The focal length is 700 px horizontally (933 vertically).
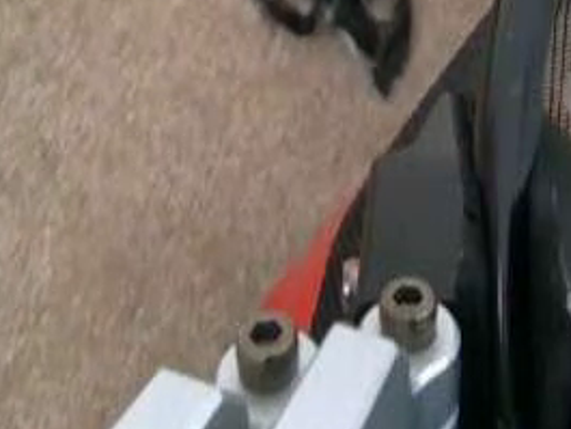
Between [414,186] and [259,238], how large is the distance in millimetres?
283

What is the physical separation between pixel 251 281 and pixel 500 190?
28.1 cm

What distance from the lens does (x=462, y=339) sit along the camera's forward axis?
0.302ft

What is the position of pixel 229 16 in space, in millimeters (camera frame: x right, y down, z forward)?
(-30, -85, 408)

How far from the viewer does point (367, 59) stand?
42.7cm

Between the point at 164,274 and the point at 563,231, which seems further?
the point at 164,274

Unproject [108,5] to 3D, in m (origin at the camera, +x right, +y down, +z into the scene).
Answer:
(-0.091, -0.084, 0.390)

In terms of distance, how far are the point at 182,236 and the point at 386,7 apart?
166 mm

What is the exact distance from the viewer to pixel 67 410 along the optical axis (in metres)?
0.35

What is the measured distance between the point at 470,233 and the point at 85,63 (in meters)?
0.31

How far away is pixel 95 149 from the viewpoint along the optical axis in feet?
1.23

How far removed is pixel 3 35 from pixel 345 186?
18.4 centimetres

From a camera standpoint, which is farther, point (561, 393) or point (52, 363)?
point (52, 363)

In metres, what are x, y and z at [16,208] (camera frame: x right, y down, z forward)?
(-0.123, -0.003, 0.360)

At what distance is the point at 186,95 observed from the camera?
393 mm

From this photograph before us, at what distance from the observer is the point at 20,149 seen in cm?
36.5

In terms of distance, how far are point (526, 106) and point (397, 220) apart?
2.9 cm

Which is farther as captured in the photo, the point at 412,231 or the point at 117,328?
the point at 117,328

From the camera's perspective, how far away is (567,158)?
0.11 metres

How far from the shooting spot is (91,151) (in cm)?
37.4

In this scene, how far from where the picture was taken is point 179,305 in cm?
37.1
